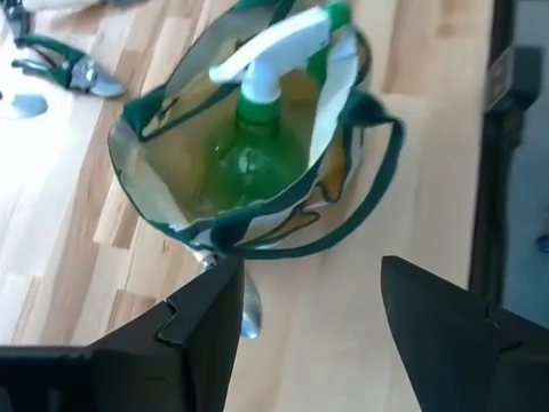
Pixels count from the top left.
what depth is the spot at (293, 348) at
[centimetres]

Close to 32.2 cm.

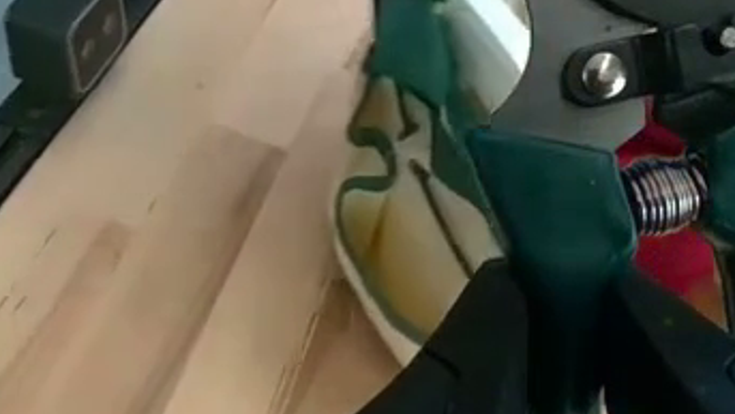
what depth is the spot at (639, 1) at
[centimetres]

Close to 9.8 cm.

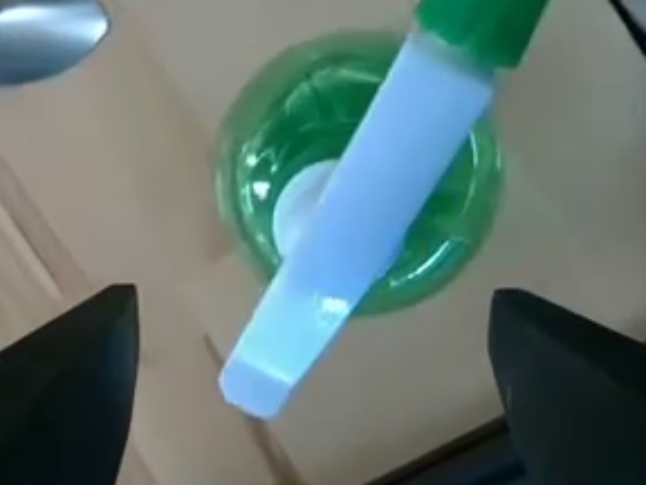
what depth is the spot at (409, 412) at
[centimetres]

Close to 28.0 cm.

